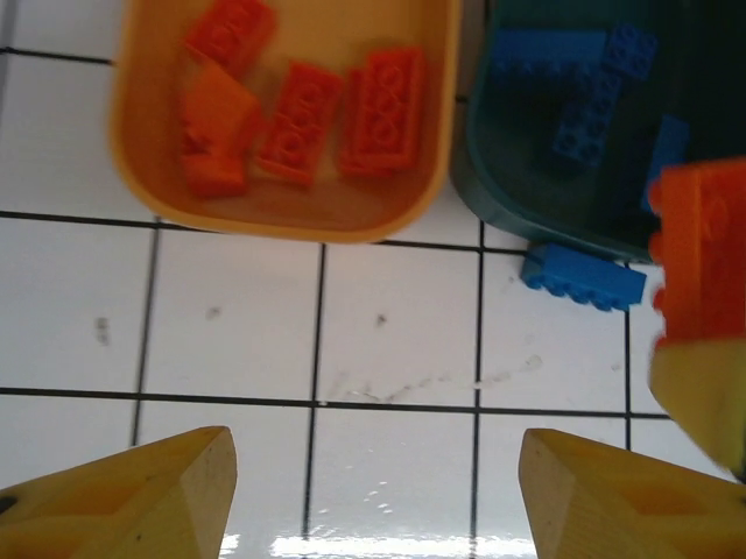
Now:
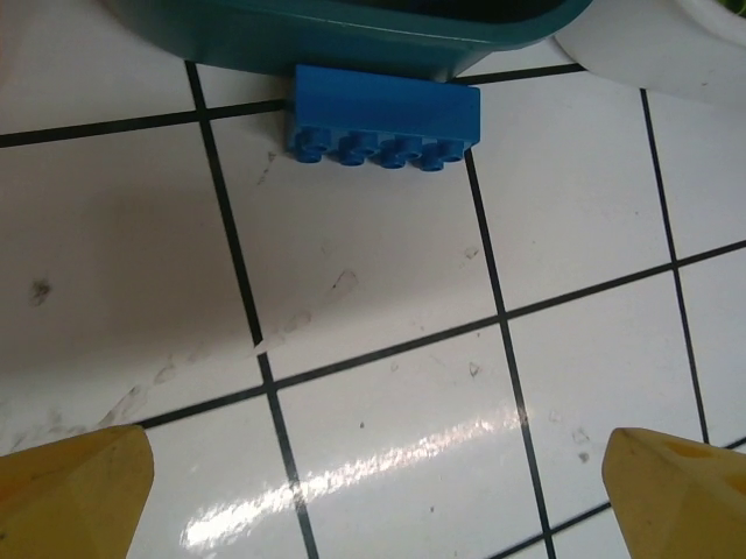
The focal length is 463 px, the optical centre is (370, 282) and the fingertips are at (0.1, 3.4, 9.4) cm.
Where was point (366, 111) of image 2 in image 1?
[579, 273]
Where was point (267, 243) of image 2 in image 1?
[497, 327]
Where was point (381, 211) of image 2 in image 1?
[566, 326]
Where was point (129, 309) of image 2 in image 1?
[418, 342]
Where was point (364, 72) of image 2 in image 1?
[582, 253]
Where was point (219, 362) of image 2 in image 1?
[454, 386]
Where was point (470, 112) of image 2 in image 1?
[638, 286]
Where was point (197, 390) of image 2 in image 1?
[438, 398]
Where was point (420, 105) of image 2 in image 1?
[610, 276]
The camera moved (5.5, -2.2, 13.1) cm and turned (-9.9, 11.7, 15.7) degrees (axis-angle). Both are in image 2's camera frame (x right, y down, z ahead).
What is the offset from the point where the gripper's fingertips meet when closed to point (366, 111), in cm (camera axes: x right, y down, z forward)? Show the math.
In image 1: (579, 273)
Lens distortion: small
Corrected for the turn = (579, 273) rotated by (9.9, -11.7, -15.7) degrees = (458, 154)
Shift in x = 458 - 366 = 92 px
Pixels from centre = 458 - 370 = 88 px
Depth = (focal length · move right - pixels from centre · move ahead) / shift = (463 · 5.5 - 88 · 13.1) / 92 = (2546.5 - 1152.8) / 92 = 1393.7 / 92 = 15.1 cm
Right of the camera = (x - centre x) · depth / focal length = (366 - 370) · 15.1 / 463 = -0.1 cm
Down from the camera = (y - centre y) · depth / focal length = (111 - 282) · 15.1 / 463 = -5.6 cm
Offset = (right, down, depth) - fingertips = (-0.1, -5.6, 15.1) - (0.1, 3.4, 9.4) = (-0.2, -9.0, 5.7) cm
Between the fingers? no
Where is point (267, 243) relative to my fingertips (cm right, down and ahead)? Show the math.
In image 1: (497, 327)
Lens distortion: small
Corrected for the turn = (497, 327) rotated by (9.9, -11.7, -15.7) degrees = (397, 225)
Shift in x = 397 - 267 = 130 px
Pixels from centre = 397 - 370 = 27 px
Depth = (focal length · move right - pixels from centre · move ahead) / shift = (463 · 5.5 - 27 · 13.1) / 130 = (2546.5 - 353.7) / 130 = 2192.8 / 130 = 16.9 cm
Right of the camera = (x - centre x) · depth / focal length = (267 - 370) · 16.9 / 463 = -3.8 cm
Down from the camera = (y - centre y) · depth / focal length = (243 - 282) · 16.9 / 463 = -1.4 cm
Offset = (right, down, depth) - fingertips = (-3.8, -1.4, 16.9) - (0.1, 3.4, 9.4) = (-3.9, -4.8, 7.5) cm
Between the fingers? no
